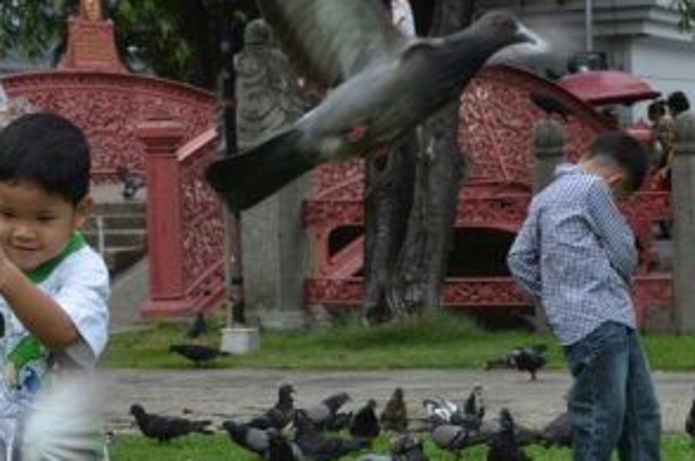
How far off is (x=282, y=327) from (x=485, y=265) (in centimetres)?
417

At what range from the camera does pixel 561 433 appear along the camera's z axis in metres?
10.6

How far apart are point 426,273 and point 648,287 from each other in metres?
1.76

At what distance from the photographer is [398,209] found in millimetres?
19067

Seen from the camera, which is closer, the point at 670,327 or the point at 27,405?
the point at 27,405

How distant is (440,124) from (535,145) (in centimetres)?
110

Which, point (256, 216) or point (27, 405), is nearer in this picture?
point (27, 405)

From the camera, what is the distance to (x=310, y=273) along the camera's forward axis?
19.6 metres

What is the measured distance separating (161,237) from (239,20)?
1108cm

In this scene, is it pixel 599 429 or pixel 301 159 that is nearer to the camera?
pixel 301 159

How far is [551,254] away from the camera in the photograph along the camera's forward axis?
29.4 feet

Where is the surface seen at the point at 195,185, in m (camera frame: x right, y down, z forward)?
(-1.29, -0.38, 20.44)

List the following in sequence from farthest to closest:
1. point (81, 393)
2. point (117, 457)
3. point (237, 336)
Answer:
1. point (237, 336)
2. point (117, 457)
3. point (81, 393)

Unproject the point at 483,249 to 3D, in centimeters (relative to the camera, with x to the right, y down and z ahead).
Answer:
(128, 18, 2296)

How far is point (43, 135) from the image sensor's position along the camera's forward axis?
5.30 meters

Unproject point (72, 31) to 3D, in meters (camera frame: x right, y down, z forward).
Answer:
(-3.01, -2.17, 26.35)

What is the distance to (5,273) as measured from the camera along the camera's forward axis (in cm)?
500

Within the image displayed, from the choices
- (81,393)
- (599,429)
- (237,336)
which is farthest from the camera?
(237,336)

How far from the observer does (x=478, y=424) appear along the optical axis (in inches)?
427

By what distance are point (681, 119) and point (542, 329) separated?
1.97 m

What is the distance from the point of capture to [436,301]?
1889 centimetres

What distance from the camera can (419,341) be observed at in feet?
58.6

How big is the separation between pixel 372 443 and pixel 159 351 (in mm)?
6543
